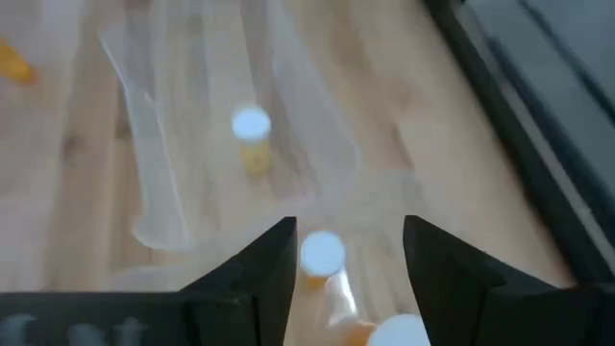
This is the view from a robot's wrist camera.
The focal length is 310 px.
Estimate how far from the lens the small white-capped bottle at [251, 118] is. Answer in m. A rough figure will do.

about 0.22 m

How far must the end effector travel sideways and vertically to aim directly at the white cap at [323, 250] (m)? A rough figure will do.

0.00 m left / 0.05 m down

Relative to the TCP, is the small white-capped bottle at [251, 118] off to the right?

no

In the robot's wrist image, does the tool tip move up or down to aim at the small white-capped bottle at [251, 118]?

up

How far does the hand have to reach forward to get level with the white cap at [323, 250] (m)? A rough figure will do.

about 0.06 m

